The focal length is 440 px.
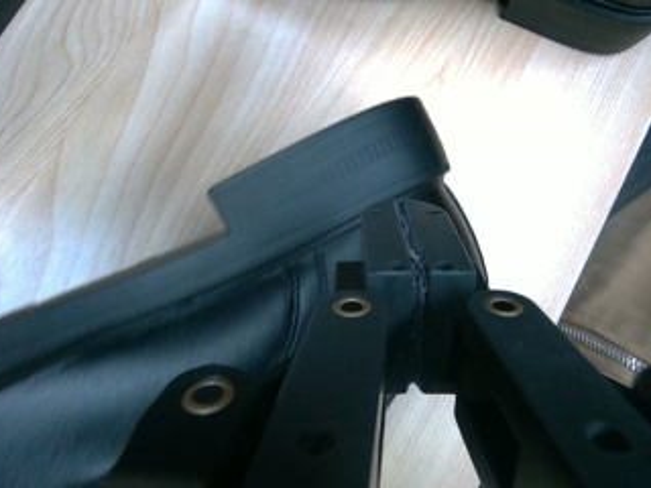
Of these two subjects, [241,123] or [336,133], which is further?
[241,123]

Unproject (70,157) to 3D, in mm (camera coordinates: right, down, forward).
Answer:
(-118, -40, 217)

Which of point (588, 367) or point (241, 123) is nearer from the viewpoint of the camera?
point (588, 367)

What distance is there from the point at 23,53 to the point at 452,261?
231 mm

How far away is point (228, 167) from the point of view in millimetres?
220

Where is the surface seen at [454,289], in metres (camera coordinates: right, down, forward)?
(0.025, 0.009, 0.084)

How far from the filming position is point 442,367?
87mm

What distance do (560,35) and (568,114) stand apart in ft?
0.141

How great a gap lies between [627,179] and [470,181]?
15.9 cm

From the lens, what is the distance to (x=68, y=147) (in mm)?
217

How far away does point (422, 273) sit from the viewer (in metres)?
0.088

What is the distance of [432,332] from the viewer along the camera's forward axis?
86 mm

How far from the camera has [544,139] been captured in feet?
0.759

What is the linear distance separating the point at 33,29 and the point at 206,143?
94 mm

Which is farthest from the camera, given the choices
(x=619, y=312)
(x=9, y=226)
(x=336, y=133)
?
(x=619, y=312)

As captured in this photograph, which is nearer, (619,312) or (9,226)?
(9,226)

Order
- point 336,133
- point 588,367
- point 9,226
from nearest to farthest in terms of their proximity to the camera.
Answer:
1. point 588,367
2. point 336,133
3. point 9,226

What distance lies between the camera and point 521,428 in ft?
0.183

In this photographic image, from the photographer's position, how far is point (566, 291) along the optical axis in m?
0.228

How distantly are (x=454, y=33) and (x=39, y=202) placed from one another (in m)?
0.221

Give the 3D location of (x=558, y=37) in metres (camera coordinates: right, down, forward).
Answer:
(0.128, -0.114, 0.230)

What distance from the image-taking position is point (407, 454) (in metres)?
0.219

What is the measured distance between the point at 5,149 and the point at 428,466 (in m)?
0.252
